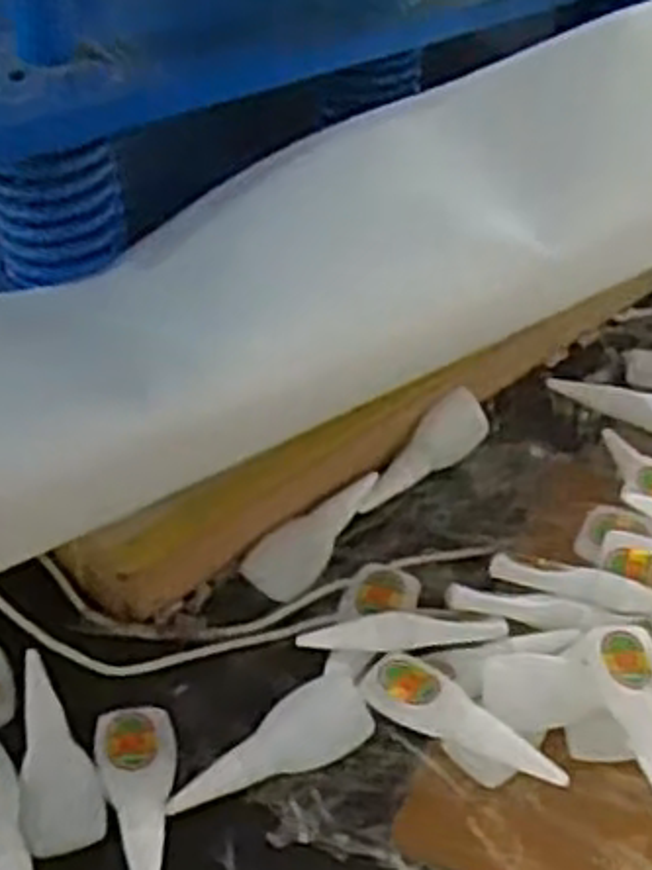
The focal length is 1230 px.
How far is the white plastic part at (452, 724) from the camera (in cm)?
48.3
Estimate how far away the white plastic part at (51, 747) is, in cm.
47.5
